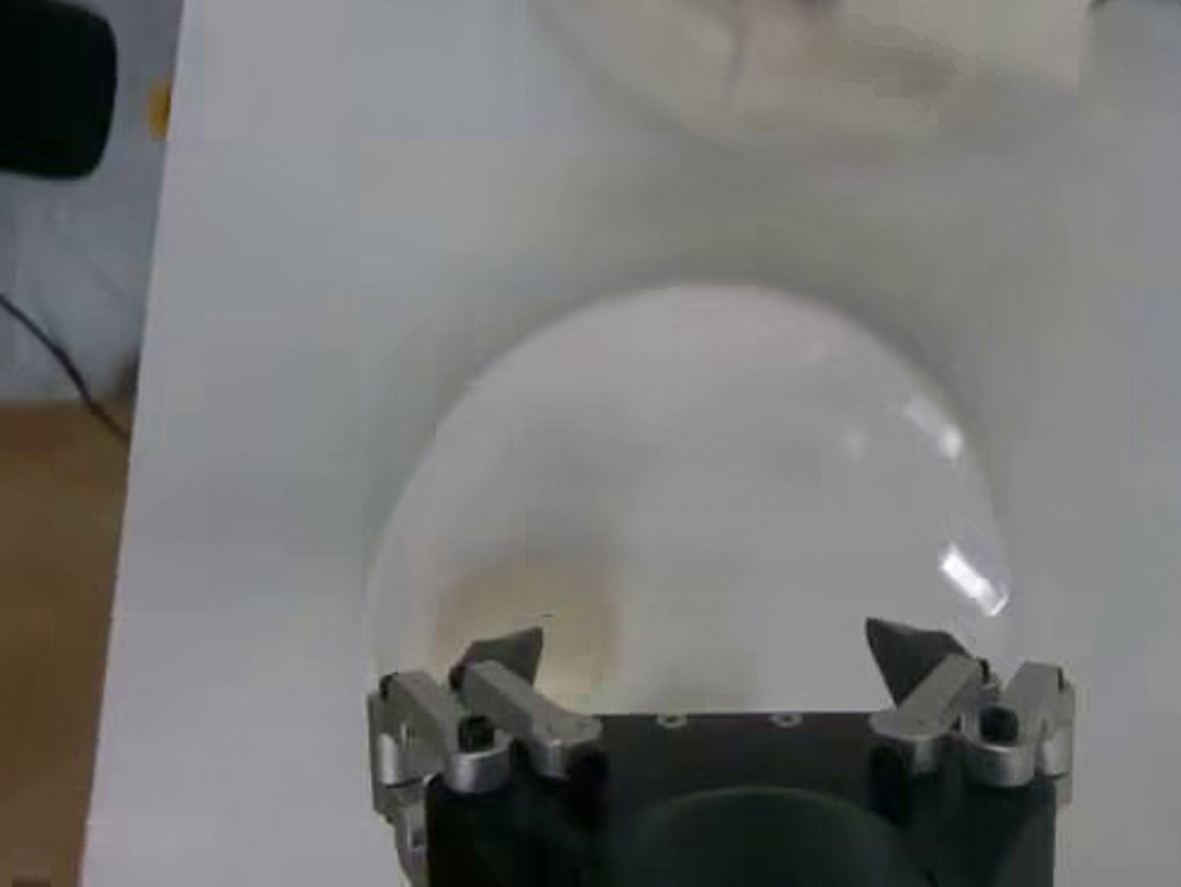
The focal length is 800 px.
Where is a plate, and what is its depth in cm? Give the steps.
Position in the image: (692, 435)
Edge pixels: (399, 504), (989, 492)
Apparent size = sqrt((989 - 399)^2 + (504 - 492)^2) = 590 px
Actual size ≈ 29.0 cm
Depth = focal length * actual size / apparent size = 800 * 29.0 / 590 = 39.3 cm
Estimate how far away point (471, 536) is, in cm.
35.6
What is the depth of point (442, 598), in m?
0.353
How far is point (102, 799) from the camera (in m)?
0.324
